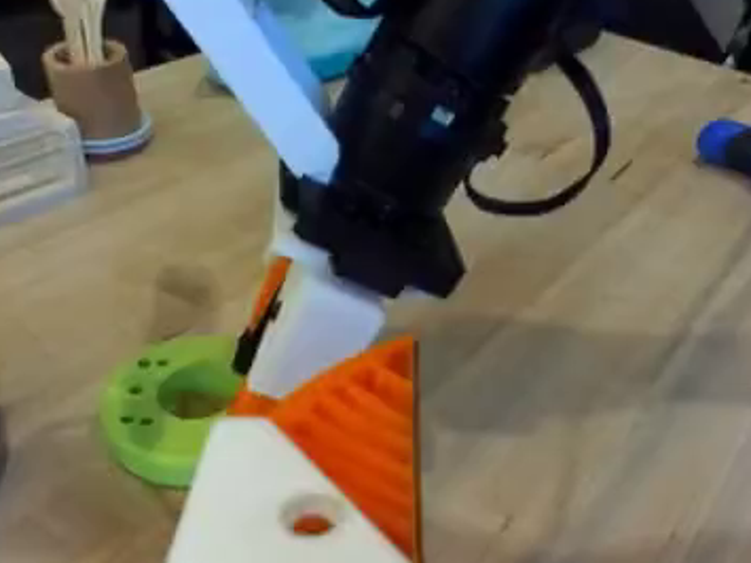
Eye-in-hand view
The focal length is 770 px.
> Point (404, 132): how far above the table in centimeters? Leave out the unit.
16.7
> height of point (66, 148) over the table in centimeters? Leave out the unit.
3.5
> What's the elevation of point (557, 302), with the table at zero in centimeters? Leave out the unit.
0.0
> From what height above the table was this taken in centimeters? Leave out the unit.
28.4
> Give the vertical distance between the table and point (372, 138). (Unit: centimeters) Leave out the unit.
16.3
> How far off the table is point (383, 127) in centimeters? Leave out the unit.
16.7
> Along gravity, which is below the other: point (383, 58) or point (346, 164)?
point (346, 164)
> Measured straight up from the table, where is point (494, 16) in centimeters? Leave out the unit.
20.7
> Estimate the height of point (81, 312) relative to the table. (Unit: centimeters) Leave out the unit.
0.0
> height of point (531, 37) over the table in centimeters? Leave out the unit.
20.1
